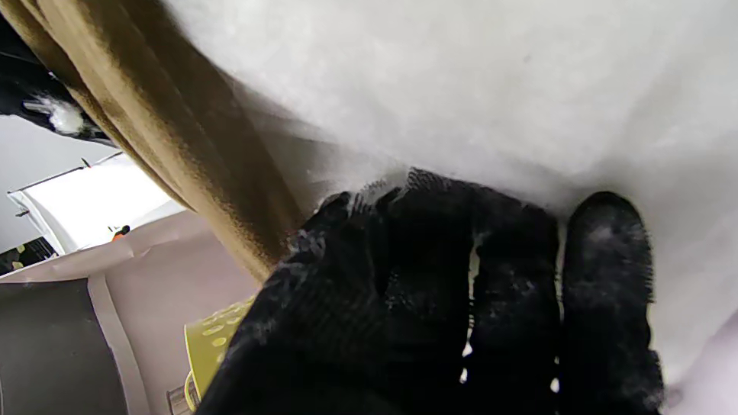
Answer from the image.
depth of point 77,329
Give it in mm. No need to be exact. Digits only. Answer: 785
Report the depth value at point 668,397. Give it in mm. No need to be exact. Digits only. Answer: 165
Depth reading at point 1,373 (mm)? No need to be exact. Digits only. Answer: 714
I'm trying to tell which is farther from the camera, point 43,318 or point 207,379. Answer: point 43,318
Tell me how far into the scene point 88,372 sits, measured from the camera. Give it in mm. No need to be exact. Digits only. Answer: 709
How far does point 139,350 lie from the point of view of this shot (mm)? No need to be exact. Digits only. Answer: 745
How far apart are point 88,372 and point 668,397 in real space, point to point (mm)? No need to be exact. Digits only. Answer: 829
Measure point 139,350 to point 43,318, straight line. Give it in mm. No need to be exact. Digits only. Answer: 215
